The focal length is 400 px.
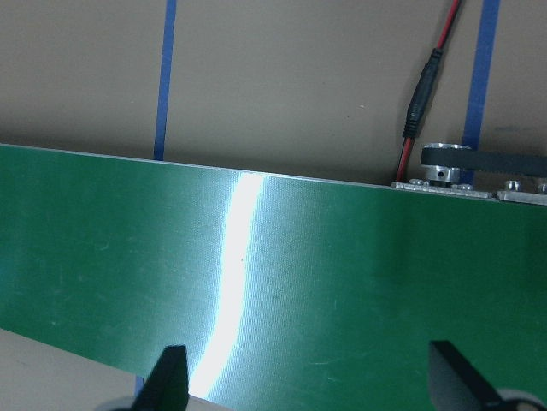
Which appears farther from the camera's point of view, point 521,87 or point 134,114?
point 134,114

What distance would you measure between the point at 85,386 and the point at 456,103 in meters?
0.41

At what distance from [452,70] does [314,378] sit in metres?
0.21

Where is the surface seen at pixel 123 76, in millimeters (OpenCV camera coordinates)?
(-138, -112, 351)

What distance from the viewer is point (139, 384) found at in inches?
14.35

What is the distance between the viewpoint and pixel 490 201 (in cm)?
19.8

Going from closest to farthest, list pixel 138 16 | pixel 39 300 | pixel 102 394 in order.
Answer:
pixel 39 300
pixel 138 16
pixel 102 394

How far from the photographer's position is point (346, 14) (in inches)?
11.09

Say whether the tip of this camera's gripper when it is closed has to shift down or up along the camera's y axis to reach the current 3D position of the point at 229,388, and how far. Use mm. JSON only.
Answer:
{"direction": "down", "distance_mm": 58}

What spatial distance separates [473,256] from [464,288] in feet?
0.06

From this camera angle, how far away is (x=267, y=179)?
23.9cm

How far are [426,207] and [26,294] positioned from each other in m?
0.30

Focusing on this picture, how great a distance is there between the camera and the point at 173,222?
0.862 feet

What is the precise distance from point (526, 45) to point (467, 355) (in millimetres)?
190

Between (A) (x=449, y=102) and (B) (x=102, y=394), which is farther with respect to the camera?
(B) (x=102, y=394)

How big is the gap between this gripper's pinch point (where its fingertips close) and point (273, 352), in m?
0.09

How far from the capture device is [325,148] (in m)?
0.29

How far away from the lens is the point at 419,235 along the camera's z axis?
211 mm

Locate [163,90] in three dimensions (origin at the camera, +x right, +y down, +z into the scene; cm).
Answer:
(-9.8, -9.6, 33.7)

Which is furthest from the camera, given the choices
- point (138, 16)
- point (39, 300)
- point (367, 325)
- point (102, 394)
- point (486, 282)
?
point (102, 394)

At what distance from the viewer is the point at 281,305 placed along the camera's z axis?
23.9cm

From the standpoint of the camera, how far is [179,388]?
133 mm

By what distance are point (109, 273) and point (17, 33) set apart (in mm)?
285

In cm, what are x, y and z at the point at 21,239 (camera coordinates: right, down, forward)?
(-20.3, 2.9, 31.2)

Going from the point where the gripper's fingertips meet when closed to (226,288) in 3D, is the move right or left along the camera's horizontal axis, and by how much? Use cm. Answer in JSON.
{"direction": "left", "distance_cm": 4.4}

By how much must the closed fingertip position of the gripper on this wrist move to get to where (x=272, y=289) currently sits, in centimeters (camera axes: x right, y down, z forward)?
(-1.5, -0.7, 8.1)

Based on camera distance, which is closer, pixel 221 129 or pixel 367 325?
pixel 367 325
